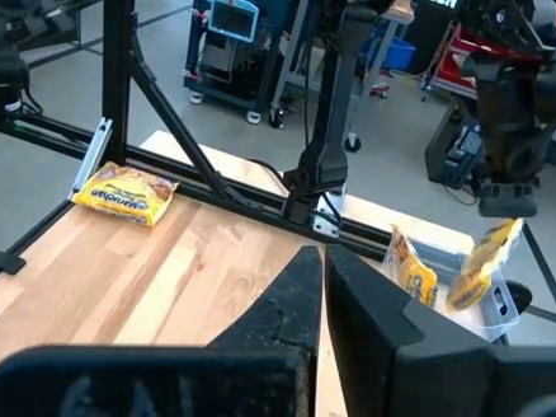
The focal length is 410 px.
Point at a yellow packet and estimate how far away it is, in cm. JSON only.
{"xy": [123, 192], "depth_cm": 68.2}
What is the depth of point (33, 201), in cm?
179.1
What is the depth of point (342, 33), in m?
0.582
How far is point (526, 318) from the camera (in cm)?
201.5
